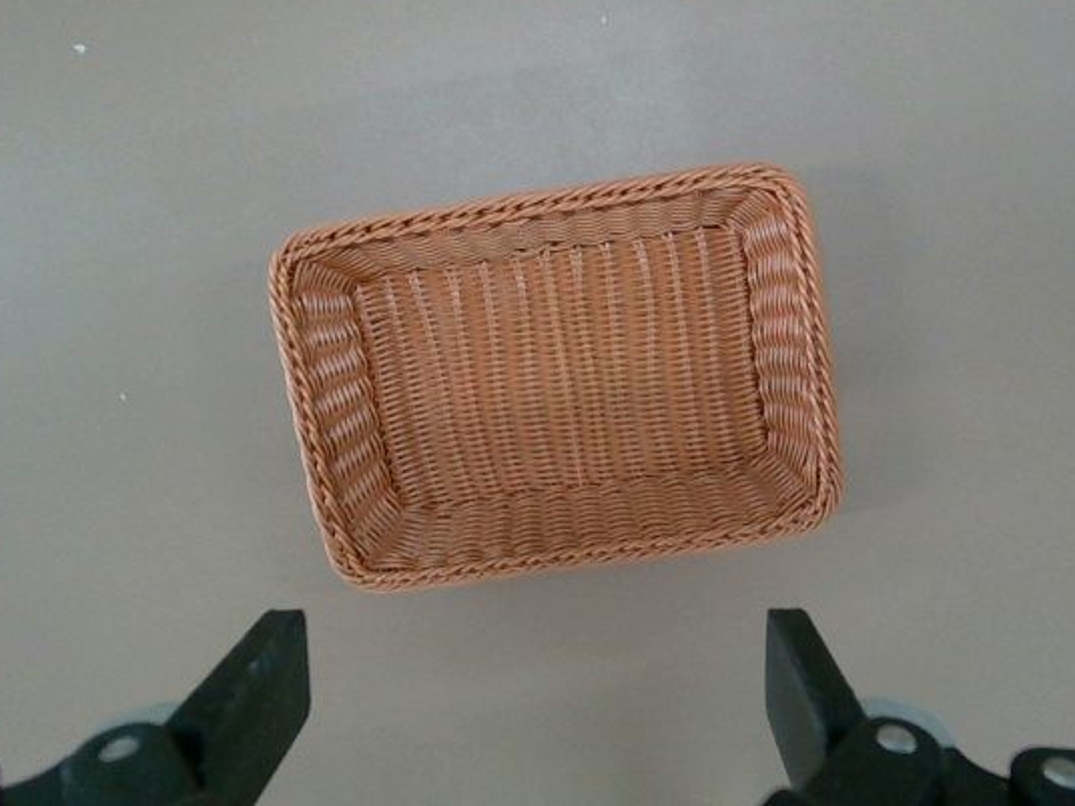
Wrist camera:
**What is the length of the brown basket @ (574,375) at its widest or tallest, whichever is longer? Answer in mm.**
It comes to about 343 mm.

